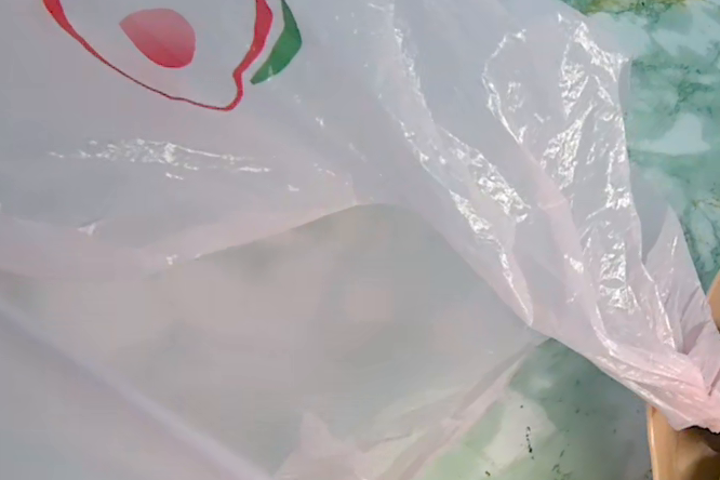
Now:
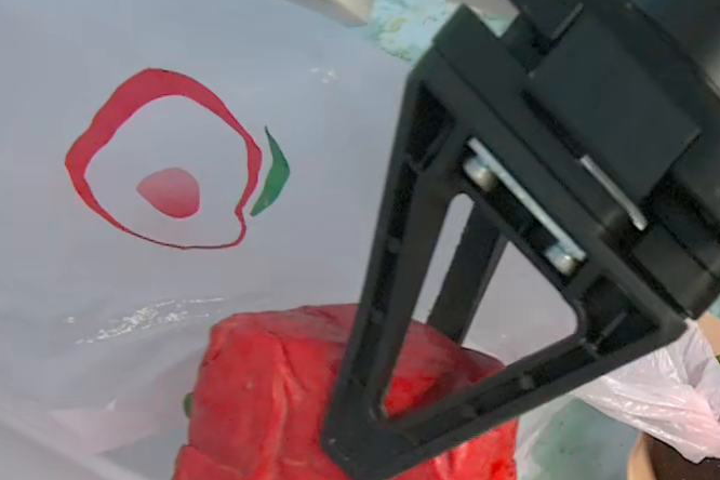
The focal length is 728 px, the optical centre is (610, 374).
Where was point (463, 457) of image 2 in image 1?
moved
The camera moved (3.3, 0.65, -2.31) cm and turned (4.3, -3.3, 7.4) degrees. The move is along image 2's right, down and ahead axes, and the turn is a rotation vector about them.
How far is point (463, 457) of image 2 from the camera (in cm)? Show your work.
In image 1: it moved, so can't triangulate
Depth ≈ 16.4 cm
